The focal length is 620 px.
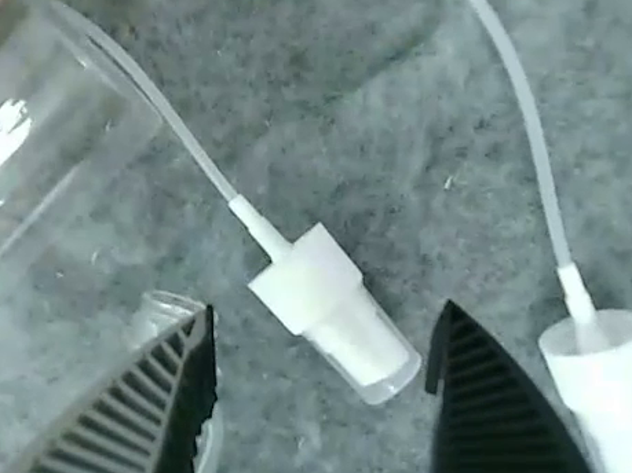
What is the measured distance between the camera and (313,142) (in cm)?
15.2

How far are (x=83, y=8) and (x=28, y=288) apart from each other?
0.072 meters

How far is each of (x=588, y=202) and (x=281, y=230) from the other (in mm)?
74

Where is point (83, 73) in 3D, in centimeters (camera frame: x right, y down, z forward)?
(-5.7, -4.0, 15.1)

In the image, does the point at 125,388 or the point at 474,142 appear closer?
the point at 125,388

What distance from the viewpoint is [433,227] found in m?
0.155

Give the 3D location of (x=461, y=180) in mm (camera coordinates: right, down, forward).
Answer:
(35, -13, 153)

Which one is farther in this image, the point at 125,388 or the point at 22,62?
the point at 22,62

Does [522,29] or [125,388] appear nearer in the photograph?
[125,388]

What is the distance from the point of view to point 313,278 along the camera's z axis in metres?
0.140

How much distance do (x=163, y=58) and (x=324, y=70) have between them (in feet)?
0.128

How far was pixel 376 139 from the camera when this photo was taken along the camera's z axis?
152 millimetres

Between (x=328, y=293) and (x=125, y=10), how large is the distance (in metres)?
0.083

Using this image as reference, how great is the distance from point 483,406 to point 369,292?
0.060m

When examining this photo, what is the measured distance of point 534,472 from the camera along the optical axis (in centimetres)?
8.6

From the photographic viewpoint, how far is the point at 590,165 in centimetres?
15.3

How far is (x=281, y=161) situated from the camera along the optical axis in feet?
0.501

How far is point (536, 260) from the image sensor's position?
0.156 m

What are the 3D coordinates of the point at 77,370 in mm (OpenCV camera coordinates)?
(-63, 36, 161)

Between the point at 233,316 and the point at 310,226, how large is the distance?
31mm

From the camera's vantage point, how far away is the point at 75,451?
8.8 cm
